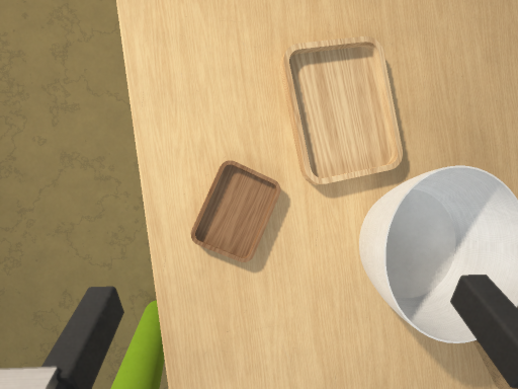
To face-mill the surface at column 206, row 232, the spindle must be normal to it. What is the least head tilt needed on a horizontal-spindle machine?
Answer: 90 degrees
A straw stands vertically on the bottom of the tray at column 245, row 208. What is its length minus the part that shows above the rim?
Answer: 1.0 cm
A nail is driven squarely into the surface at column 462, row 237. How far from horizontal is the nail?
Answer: 21 degrees
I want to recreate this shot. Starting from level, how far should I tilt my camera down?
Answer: 78 degrees
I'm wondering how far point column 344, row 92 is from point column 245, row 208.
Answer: 21.2 cm
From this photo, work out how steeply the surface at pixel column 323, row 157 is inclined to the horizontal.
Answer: 0 degrees
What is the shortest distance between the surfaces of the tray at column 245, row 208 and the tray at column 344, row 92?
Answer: 3.9 cm
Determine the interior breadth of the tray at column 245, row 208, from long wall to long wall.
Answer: 7.3 cm
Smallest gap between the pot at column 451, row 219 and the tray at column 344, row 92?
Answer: 2.4 cm
